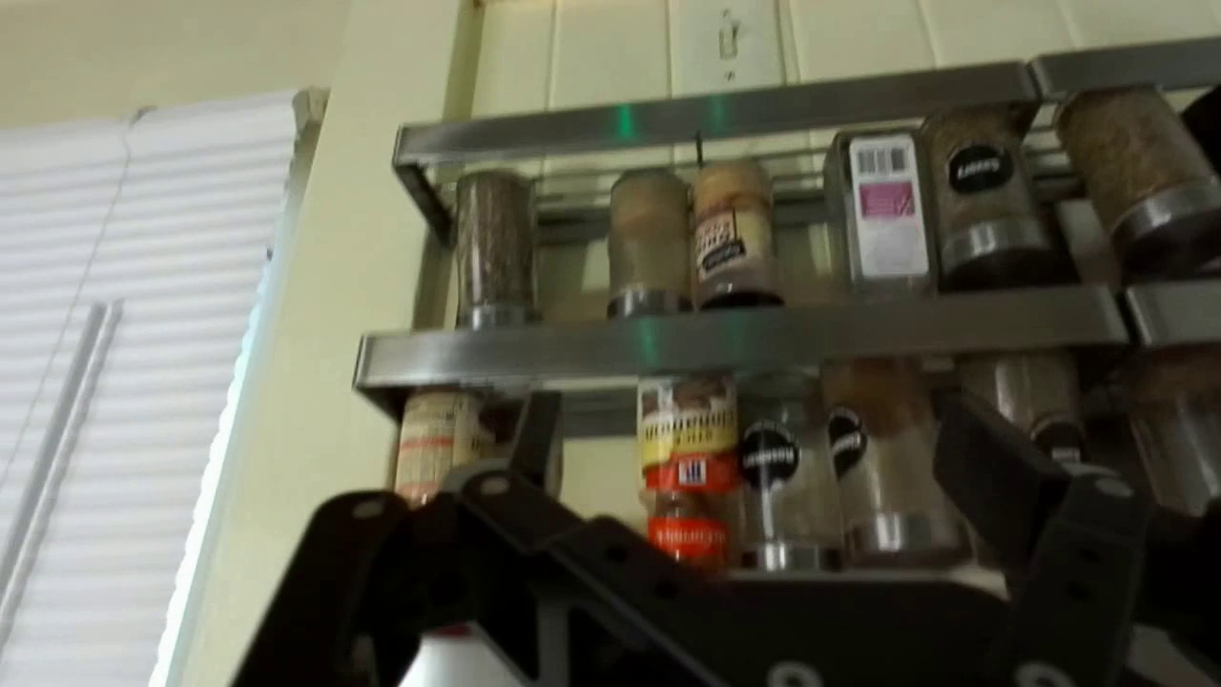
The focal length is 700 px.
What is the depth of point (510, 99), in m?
0.496
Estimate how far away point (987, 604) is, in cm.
9.1
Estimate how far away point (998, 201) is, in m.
0.295
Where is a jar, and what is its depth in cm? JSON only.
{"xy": [735, 278], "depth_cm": 32.4}
